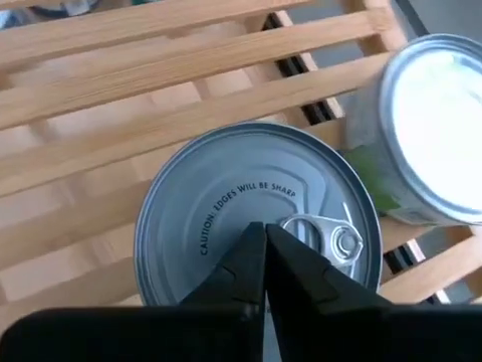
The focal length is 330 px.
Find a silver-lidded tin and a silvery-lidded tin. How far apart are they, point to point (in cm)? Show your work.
Silver-lidded tin: pixel (256, 172), depth ≈ 11.3 cm
Silvery-lidded tin: pixel (446, 155), depth ≈ 13.6 cm
Gap in the image plane ≈ 8.1 cm
Depth gap = 13.6 − 11.3 = 2.3 cm
Distance = √(gap in the image plane² + depth gap²) = √(8.1² + 2.3²) = 8.4 cm
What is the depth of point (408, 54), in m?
0.141
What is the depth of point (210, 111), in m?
0.145
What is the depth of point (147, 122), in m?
0.137
